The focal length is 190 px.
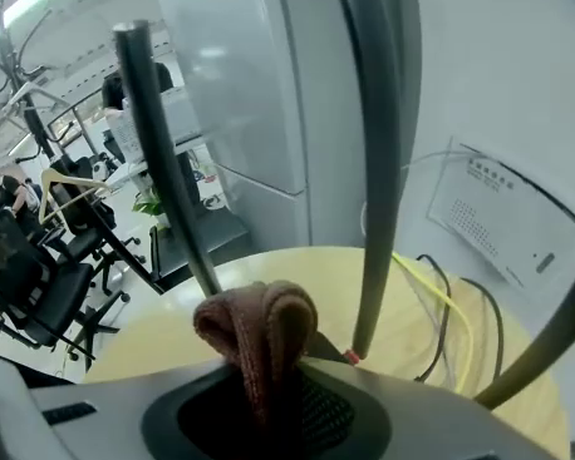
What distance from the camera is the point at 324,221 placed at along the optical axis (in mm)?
554

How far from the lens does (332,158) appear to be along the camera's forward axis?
0.455 metres

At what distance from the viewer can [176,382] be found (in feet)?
0.168

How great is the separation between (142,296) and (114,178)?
0.875 m

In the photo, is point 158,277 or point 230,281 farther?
point 158,277

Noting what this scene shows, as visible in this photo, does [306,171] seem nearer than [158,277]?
Yes

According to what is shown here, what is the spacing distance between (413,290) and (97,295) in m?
1.980

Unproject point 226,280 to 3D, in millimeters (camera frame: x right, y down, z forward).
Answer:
(-78, 64, 227)

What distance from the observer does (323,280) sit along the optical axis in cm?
21.2

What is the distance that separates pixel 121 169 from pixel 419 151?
49.85 inches

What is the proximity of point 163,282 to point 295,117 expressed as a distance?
0.639 metres

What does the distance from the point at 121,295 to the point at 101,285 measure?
42.2cm

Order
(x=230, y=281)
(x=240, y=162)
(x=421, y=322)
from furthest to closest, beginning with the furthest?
(x=240, y=162)
(x=230, y=281)
(x=421, y=322)

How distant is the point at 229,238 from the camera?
0.662m

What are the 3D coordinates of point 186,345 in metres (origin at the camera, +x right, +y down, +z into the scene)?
(-0.108, 0.122, 0.161)

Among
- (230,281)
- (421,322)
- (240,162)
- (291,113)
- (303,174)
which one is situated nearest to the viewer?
(421,322)

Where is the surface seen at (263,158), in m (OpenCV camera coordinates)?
(-0.055, -0.169, 0.434)

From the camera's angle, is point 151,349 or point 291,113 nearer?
point 151,349

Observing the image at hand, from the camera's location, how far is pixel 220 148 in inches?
23.79

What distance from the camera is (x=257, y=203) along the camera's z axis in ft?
1.893

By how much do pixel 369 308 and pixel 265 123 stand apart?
1.240 ft

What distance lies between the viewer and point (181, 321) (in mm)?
184

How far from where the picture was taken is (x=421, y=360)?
0.126 metres
